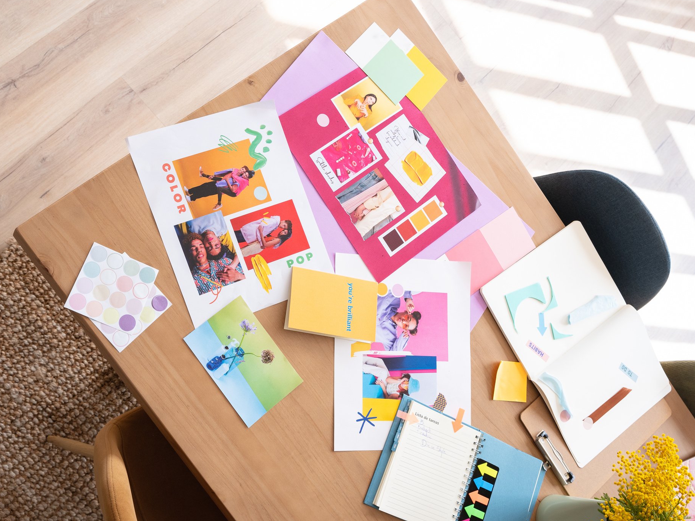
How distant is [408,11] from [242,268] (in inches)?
25.2

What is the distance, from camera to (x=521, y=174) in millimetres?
1198

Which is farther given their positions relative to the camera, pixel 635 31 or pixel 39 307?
pixel 635 31

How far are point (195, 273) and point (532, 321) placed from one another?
0.66m

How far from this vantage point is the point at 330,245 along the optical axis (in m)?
1.05

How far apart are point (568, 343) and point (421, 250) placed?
36 centimetres

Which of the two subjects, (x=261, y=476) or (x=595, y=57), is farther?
(x=595, y=57)

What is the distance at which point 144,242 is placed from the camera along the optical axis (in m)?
0.97

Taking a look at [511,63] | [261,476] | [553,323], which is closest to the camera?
[261,476]

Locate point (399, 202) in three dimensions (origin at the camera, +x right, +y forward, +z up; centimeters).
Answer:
(10, 111, 11)

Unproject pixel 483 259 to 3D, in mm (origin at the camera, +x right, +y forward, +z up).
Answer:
(271, 1133, 2)

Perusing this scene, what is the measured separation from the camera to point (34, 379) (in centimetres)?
158

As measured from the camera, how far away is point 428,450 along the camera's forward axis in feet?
3.38

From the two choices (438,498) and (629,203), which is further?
(629,203)

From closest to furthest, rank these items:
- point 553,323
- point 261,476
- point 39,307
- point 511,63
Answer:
point 261,476, point 553,323, point 39,307, point 511,63

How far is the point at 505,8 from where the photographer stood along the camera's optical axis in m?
2.10

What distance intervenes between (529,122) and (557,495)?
1435 millimetres

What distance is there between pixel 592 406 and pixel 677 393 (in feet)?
0.84

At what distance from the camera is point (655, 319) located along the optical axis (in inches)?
80.3

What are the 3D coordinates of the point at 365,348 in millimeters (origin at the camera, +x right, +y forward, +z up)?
(33, 1033, -161)

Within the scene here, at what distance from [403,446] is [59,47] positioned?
160 cm

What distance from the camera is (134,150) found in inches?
39.0

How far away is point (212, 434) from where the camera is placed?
3.09 feet
